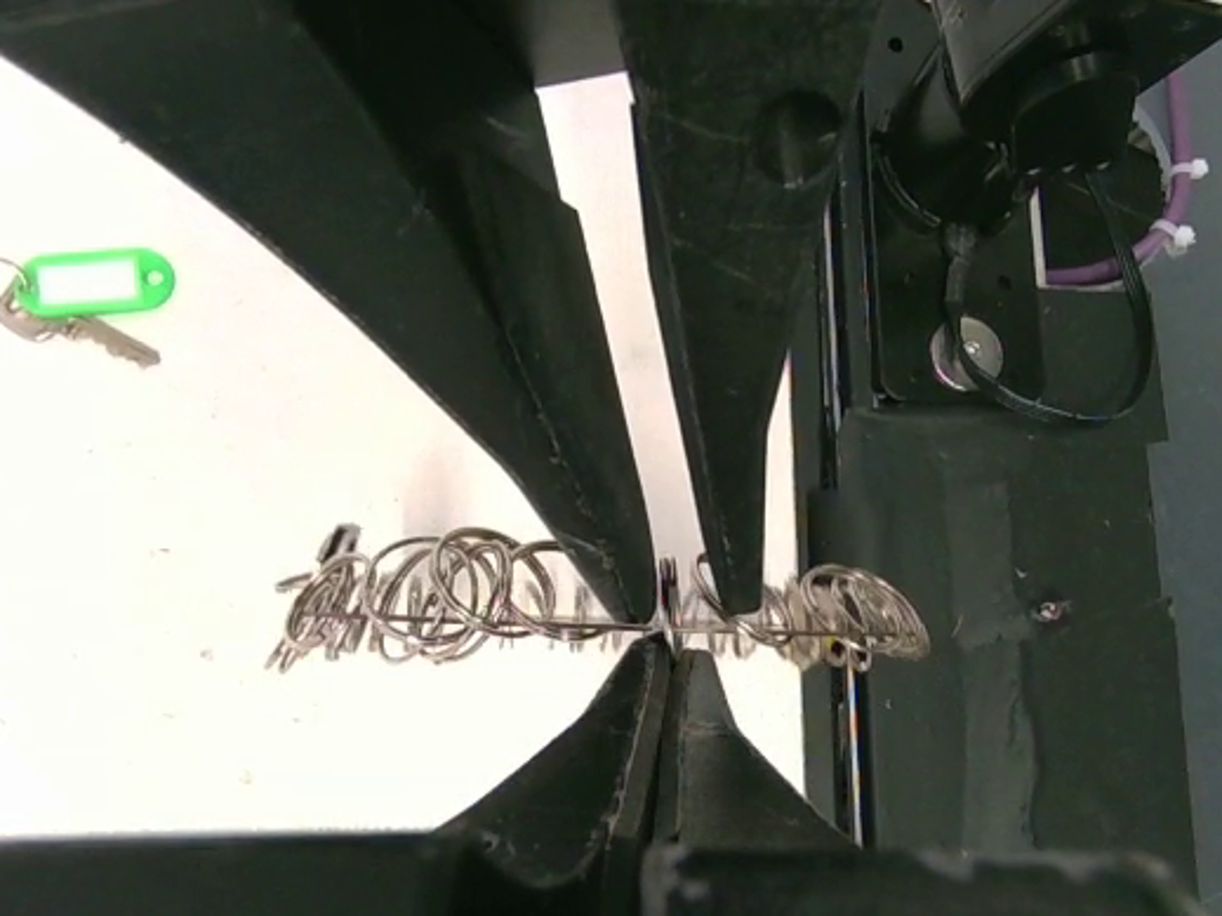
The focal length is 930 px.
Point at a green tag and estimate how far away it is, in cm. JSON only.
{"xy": [88, 283], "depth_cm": 31.2}
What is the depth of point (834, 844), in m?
0.076
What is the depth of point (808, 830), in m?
0.079
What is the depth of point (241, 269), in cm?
32.5
